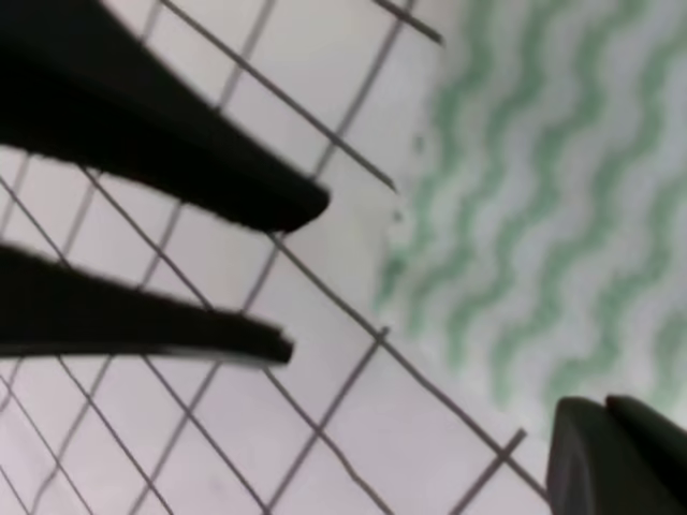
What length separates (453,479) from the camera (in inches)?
7.51

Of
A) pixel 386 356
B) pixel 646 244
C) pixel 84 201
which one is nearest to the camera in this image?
pixel 646 244

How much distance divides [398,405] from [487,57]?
4.03 inches

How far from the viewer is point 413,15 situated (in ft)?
0.606

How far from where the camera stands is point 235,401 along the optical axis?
237 mm

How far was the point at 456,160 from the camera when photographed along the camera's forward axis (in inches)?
7.03

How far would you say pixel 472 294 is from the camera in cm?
17.7

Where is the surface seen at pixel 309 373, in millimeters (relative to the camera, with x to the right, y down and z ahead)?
(-7, 32, 218)

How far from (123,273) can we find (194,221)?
46mm

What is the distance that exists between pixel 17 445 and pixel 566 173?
289 mm

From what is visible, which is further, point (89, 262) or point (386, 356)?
point (89, 262)

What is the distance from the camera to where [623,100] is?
151 millimetres

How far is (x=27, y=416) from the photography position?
316 millimetres

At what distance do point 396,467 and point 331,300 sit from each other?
0.055m

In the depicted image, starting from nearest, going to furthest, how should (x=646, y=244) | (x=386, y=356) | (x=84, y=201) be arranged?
1. (x=646, y=244)
2. (x=386, y=356)
3. (x=84, y=201)

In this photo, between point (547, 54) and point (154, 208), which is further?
point (154, 208)

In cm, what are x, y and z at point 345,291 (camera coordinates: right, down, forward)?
(0.4, 0.5, 20.7)

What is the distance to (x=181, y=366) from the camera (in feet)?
0.827

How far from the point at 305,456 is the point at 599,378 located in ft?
0.339

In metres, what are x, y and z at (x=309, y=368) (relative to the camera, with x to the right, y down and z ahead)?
(-0.007, 0.031, 0.217)

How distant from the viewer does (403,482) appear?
0.201m

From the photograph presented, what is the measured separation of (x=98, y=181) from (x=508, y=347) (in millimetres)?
182

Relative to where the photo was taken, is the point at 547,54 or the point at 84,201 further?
the point at 84,201
